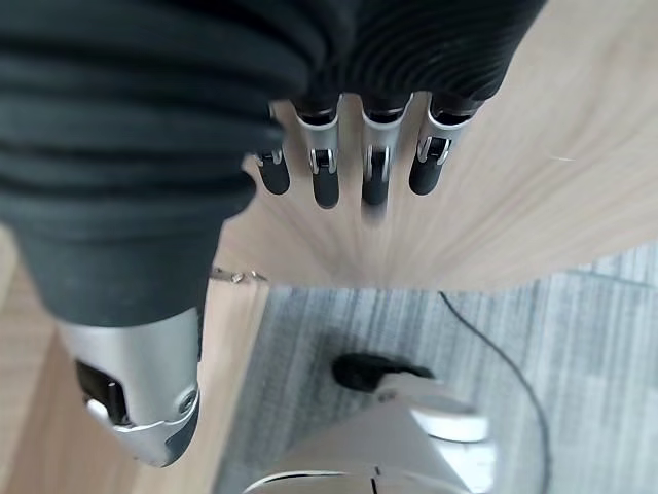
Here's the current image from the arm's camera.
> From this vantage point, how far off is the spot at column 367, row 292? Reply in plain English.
About 57.9 cm from the camera.
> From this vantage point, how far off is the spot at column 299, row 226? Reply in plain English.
About 26.4 cm from the camera.
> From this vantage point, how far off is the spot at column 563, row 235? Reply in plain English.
About 22.5 cm from the camera.
